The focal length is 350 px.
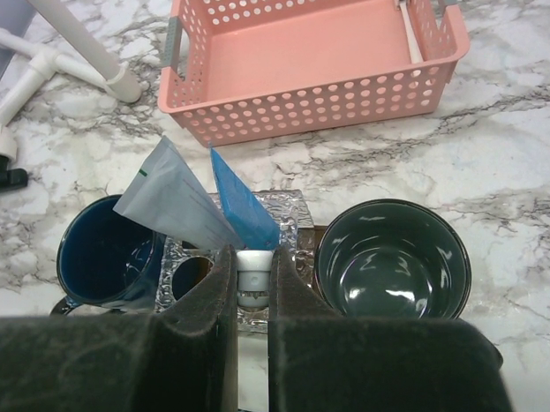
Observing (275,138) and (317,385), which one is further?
(275,138)

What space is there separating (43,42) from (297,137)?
20.78 inches

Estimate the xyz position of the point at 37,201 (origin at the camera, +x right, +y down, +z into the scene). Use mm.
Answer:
(-319, -6, 460)

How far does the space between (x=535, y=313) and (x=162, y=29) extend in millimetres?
592

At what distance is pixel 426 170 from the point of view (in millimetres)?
346

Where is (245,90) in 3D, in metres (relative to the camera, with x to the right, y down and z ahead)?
(-0.037, -0.147, 0.442)

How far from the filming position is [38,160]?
0.491m

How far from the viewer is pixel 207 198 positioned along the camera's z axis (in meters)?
0.232

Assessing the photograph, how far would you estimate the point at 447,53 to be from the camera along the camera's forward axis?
1.053 ft

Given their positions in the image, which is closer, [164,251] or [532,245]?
[164,251]

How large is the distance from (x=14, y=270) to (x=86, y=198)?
123mm

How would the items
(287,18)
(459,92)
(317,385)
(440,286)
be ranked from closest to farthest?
(317,385), (440,286), (459,92), (287,18)

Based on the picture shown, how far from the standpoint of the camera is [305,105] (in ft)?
1.140

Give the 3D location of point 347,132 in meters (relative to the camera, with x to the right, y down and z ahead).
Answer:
(0.080, -0.081, 0.384)

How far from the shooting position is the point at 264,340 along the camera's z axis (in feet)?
1.050

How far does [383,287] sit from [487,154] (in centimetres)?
17.5

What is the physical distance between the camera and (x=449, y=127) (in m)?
0.358

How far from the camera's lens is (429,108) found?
35.7 centimetres

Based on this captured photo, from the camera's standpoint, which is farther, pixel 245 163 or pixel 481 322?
pixel 245 163

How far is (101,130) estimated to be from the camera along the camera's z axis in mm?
483

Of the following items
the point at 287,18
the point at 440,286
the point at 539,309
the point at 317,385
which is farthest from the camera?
the point at 287,18

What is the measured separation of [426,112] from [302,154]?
0.139m

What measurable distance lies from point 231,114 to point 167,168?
182 mm
